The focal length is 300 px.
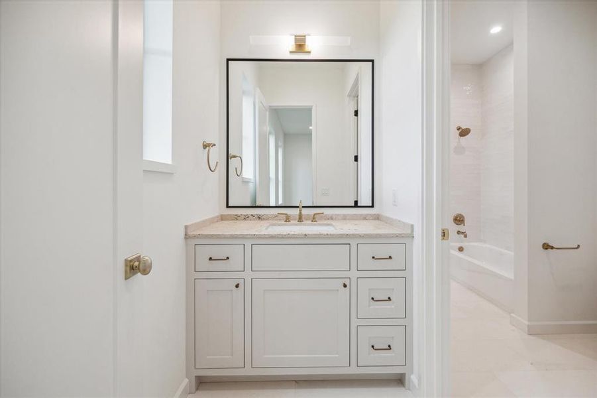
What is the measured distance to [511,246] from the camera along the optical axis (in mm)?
3268

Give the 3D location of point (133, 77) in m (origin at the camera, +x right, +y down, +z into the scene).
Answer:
(-0.38, -0.28, 0.69)

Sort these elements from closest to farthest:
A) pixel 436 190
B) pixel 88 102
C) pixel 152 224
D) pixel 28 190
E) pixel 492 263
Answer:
pixel 28 190 → pixel 88 102 → pixel 152 224 → pixel 436 190 → pixel 492 263

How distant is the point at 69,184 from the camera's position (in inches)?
20.9

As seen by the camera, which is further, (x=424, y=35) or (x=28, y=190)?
(x=424, y=35)

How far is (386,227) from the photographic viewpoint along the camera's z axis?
1910 millimetres

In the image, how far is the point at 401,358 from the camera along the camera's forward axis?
1.65 m

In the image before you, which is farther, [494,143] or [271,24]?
[494,143]

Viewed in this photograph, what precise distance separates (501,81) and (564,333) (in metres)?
2.63

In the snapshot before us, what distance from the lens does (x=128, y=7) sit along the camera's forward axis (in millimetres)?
665

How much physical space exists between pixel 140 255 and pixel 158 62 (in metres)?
1.06

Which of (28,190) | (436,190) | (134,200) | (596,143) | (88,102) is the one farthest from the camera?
(596,143)

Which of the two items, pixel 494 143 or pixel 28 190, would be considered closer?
pixel 28 190

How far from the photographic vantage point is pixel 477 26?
2.93 meters

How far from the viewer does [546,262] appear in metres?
2.25

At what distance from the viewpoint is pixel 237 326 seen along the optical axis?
166 centimetres

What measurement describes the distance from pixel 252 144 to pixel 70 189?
1847mm

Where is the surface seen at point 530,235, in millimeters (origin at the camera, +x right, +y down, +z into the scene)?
(1709, 271, 2232)

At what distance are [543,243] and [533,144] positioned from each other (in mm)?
732

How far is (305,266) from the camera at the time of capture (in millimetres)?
1678

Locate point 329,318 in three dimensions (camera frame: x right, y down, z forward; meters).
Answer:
(0.17, 0.66, 1.68)

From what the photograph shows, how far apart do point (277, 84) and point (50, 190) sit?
203cm

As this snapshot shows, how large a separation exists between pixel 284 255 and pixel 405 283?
0.68 m
